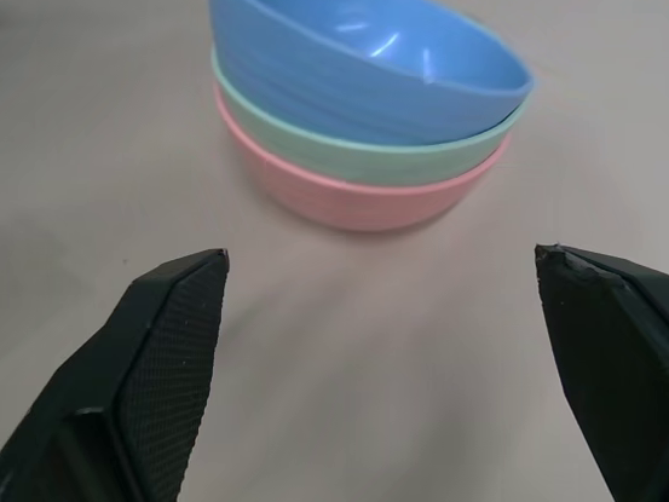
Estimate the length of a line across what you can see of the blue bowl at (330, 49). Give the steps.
Real span: about 12.6 cm
Opposite edges: (211, 7), (509, 113)
Span in pixels = sqrt((509 - 211)^2 + (113 - 7)^2) = 316 px
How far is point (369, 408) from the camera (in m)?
0.17
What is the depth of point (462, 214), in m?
0.25
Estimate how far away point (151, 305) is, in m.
0.07
